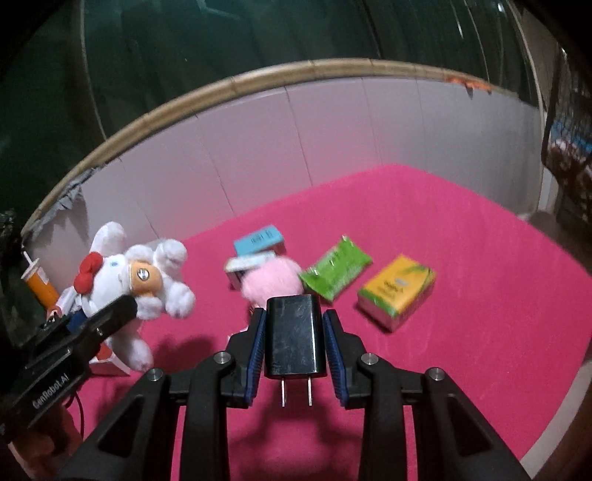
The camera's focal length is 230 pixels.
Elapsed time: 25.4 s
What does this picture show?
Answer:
A black gripper holds a black plug adapter over a bright pink surface with a white plush toy, a fluffy pink ball, a green packet and some small boxes on it.
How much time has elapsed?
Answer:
25.4 s
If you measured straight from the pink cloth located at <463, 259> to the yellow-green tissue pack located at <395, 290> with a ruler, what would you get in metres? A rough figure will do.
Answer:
0.13
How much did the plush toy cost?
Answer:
The photo can't tell me that.
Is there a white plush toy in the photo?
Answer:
Yes, there is.
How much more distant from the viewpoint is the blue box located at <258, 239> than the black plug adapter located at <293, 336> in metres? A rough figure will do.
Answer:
0.24
